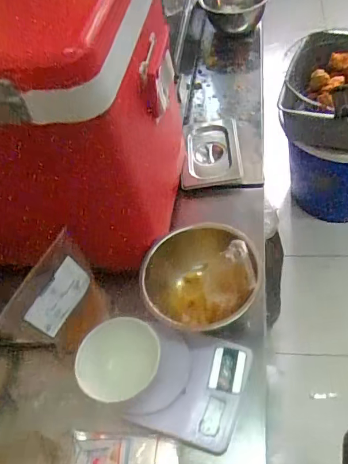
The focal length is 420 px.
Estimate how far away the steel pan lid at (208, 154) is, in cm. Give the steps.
Edges: (211, 121), (211, 187)
Real size ≈ 12.5 cm
Size in the image = 187 − 121 = 66 px
Distance = focal length × real size / size in the image = 420 × 12.5 / 66 = 79.5 cm
